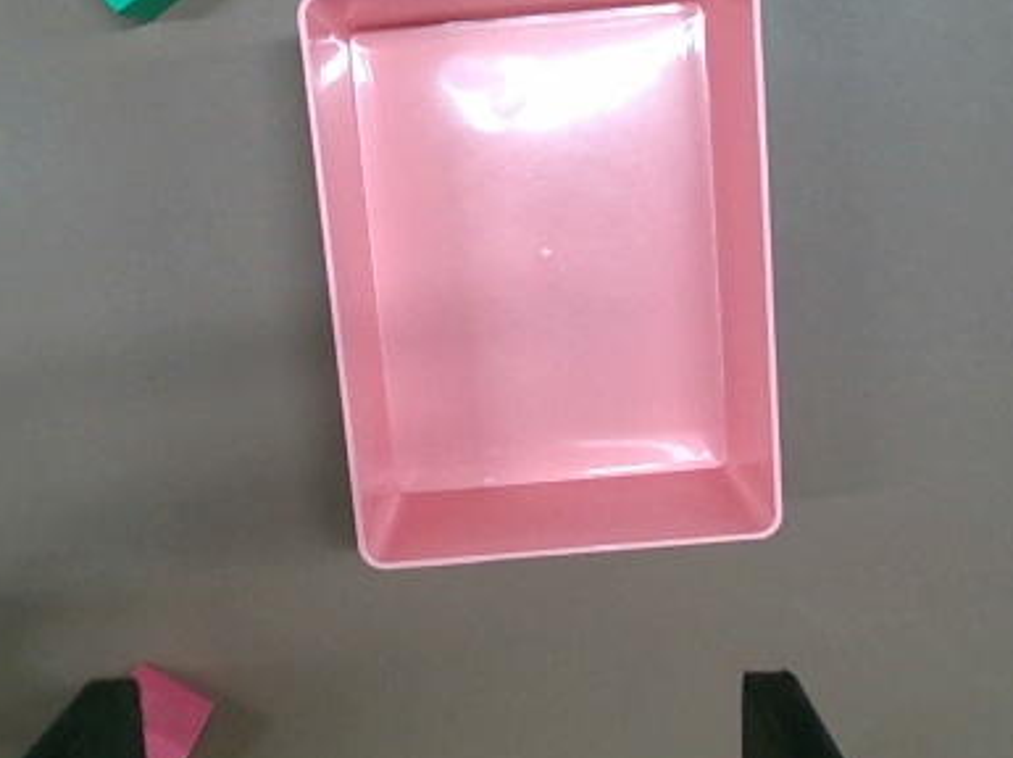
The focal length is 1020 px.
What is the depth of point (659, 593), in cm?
68.6
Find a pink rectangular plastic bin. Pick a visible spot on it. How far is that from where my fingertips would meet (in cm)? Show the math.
Where the fingertips would meet: pixel (444, 688), depth ≈ 16.4 cm
Pink rectangular plastic bin: pixel (538, 140), depth ≈ 63.4 cm
Ahead = object depth − fingertip depth = 63.4 − 16.4 = 47.0 cm
Right of the fingertips ≈ 2.7 cm
Down from the fingertips ≈ -16.9 cm
Distance = √(ahead² + right² + down²) = √(47.0² + 2.7² + (-16.9)²) = 50.0 cm
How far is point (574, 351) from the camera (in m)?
0.657
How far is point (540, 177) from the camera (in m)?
0.638
